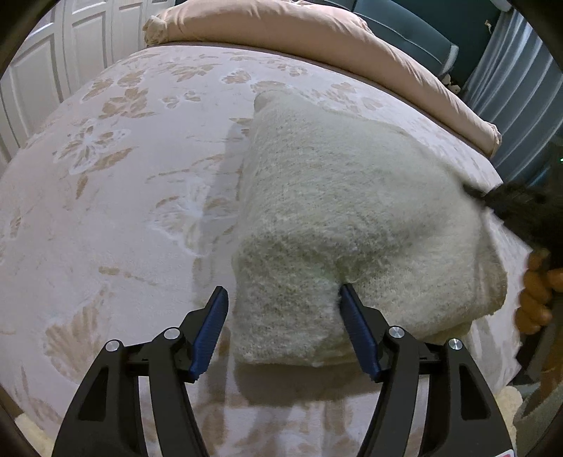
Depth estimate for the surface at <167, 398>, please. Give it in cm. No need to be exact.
About 4 centimetres
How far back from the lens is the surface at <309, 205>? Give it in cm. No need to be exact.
About 11 centimetres
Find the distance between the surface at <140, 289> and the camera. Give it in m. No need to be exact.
About 0.12 metres
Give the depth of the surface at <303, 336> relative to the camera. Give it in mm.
About 96 millimetres
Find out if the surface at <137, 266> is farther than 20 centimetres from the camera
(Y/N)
N
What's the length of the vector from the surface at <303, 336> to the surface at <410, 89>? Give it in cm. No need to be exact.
About 89 centimetres
